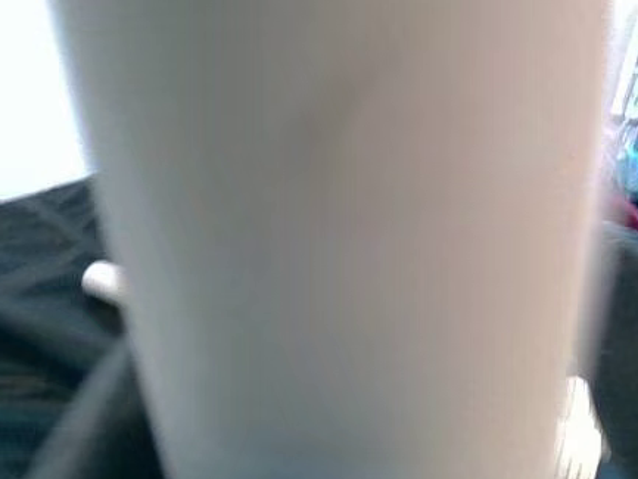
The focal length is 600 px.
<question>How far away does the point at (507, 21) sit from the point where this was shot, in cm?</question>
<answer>The depth is 4.7 centimeters.</answer>
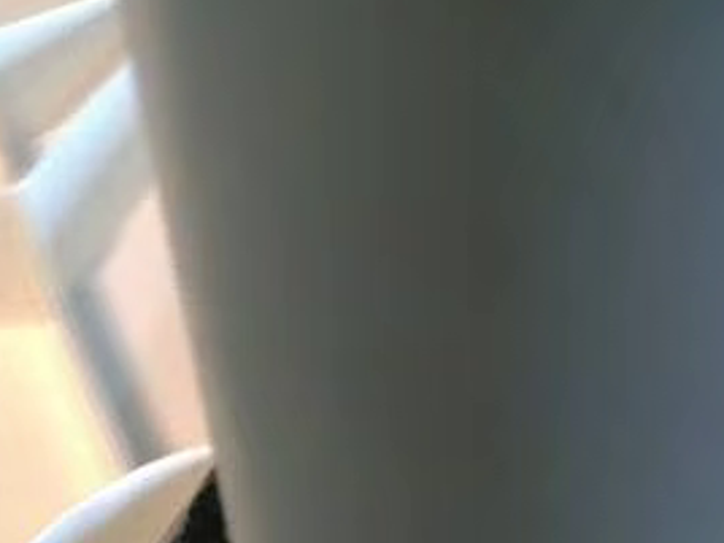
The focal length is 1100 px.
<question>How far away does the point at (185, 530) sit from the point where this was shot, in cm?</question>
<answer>The depth is 7.1 centimeters.</answer>
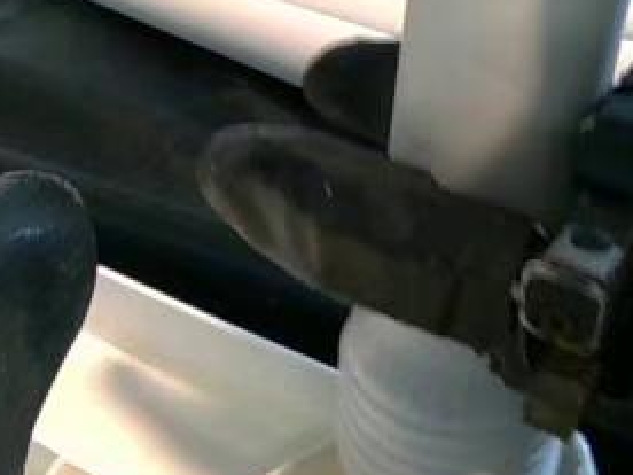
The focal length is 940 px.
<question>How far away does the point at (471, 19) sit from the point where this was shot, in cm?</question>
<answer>The depth is 14.8 centimeters.</answer>
